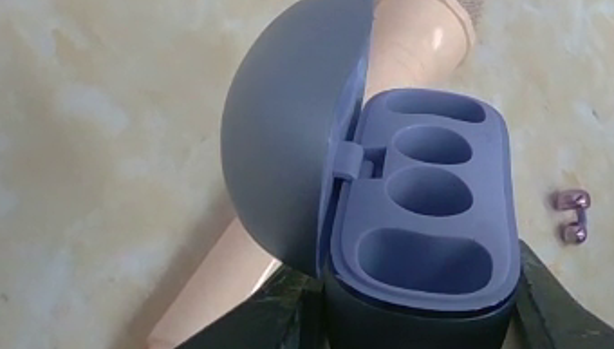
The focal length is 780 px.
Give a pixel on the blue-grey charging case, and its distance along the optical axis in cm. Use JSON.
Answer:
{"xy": [423, 248], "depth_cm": 11.0}

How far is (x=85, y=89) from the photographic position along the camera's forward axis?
291 mm

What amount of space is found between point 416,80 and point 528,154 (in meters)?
0.11

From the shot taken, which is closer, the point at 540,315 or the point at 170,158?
the point at 540,315

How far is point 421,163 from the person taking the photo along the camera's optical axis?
0.402ft

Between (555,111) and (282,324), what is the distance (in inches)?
14.27

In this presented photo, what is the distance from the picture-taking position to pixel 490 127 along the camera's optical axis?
13.4cm

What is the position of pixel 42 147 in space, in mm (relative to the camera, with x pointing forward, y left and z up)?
(277, 88, 9)

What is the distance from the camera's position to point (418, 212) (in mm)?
122

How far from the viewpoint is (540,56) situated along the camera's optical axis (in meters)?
0.43

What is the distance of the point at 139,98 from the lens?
30.0 centimetres

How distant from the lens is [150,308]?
0.28 m

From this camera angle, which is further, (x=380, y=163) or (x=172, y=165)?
(x=172, y=165)

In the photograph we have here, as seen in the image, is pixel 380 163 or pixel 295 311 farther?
pixel 380 163

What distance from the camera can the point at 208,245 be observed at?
29.8 centimetres

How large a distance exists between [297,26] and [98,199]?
0.576 ft

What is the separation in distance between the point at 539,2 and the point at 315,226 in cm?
37.7

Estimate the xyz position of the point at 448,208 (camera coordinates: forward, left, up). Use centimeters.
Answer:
(12.2, -2.3, -0.5)
